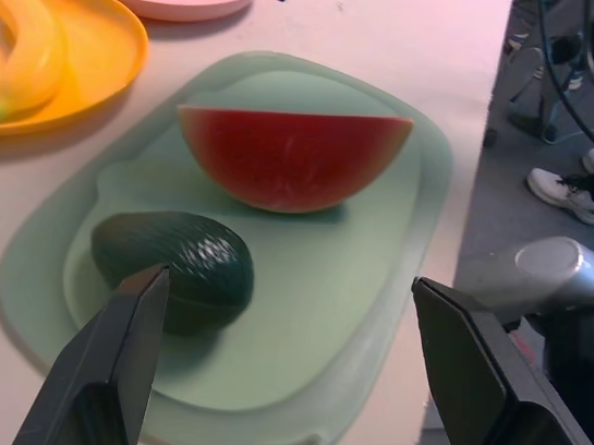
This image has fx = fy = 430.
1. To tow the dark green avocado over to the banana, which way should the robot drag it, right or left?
Left
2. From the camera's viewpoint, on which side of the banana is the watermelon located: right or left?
Right
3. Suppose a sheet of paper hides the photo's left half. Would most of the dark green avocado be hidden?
Yes
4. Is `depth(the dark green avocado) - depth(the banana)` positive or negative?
Negative
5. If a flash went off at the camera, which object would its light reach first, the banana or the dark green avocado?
The dark green avocado
